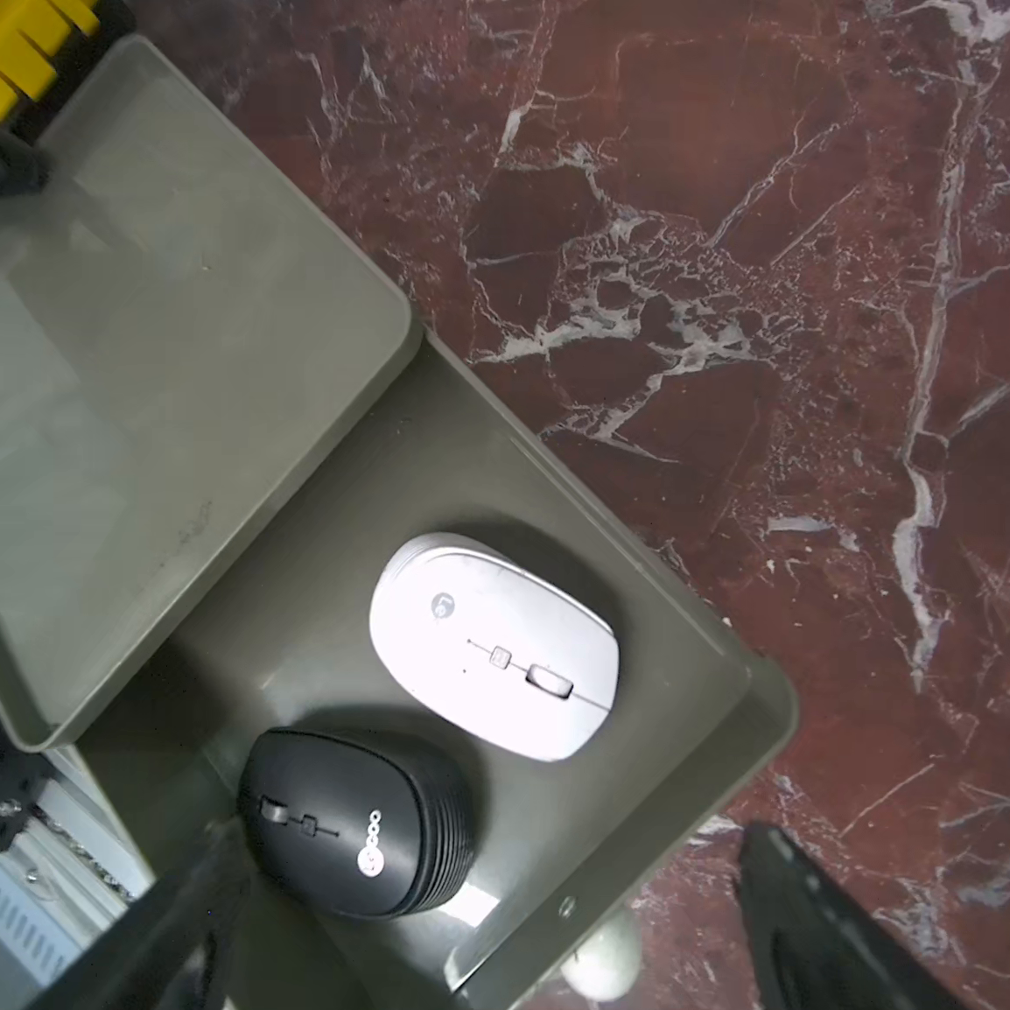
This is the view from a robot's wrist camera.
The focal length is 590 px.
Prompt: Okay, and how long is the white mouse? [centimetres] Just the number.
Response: 9.5

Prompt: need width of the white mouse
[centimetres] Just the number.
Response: 5.7

